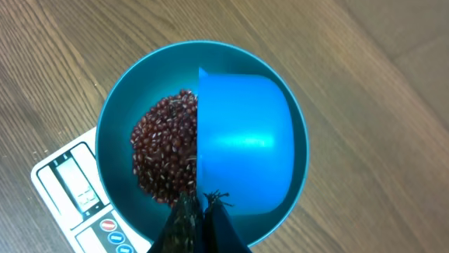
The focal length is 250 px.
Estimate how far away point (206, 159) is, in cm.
11.0
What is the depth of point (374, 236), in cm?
30.9
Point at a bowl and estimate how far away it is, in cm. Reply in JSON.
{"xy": [162, 73], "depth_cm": 23.0}
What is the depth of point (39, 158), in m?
0.26
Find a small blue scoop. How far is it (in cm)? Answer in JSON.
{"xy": [245, 126], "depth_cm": 11.1}
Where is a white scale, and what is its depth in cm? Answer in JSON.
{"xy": [103, 239], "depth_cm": 24.0}
